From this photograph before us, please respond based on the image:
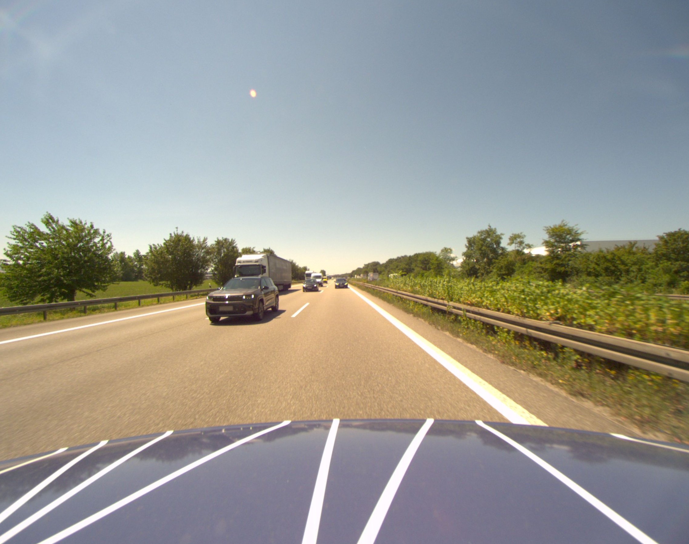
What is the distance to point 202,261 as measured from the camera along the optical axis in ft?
108

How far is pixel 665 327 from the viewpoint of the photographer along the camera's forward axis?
344cm

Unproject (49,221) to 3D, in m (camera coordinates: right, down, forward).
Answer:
(-19.95, -3.38, 18.24)

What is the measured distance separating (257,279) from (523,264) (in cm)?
3957

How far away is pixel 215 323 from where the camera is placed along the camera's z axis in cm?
993

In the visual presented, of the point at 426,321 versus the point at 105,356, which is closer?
the point at 105,356

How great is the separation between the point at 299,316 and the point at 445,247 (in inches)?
2603

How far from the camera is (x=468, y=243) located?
5854cm

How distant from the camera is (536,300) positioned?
5.47 m

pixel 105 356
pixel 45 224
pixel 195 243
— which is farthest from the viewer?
pixel 195 243

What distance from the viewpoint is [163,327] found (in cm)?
997

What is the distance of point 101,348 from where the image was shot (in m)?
6.97

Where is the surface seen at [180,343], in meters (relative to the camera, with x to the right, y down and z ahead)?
(-4.41, 1.93, 7.26)

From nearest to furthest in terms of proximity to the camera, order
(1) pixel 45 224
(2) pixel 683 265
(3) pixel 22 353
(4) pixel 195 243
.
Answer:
(3) pixel 22 353 < (1) pixel 45 224 < (4) pixel 195 243 < (2) pixel 683 265

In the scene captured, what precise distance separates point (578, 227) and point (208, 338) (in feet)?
131

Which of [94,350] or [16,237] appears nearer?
[94,350]

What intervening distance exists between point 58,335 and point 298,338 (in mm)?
8711

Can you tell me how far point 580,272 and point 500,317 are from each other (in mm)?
32615

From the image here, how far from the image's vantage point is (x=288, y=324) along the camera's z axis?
994 cm

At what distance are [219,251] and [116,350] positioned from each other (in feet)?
123

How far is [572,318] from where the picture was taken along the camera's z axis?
4612mm

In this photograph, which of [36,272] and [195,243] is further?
[195,243]

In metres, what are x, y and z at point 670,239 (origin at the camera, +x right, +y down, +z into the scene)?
(57.98, -5.69, 51.45)
